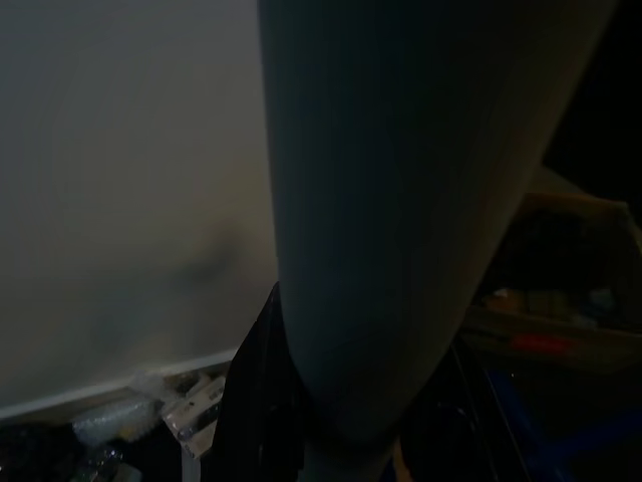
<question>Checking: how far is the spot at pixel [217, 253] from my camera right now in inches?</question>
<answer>18.2 in from the camera.</answer>
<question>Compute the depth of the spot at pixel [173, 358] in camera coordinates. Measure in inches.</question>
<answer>25.0 in.</answer>
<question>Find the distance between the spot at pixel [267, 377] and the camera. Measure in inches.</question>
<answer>The spot at pixel [267, 377] sits about 2.5 in away.</answer>
